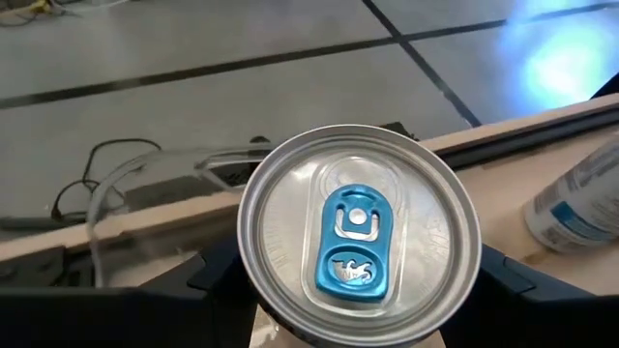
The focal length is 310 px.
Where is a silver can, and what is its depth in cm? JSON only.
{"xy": [360, 240], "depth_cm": 7.3}
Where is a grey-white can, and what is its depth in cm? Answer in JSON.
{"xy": [573, 211], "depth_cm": 23.9}
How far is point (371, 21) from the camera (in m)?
2.023
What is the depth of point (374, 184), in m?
0.082
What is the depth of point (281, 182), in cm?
8.3
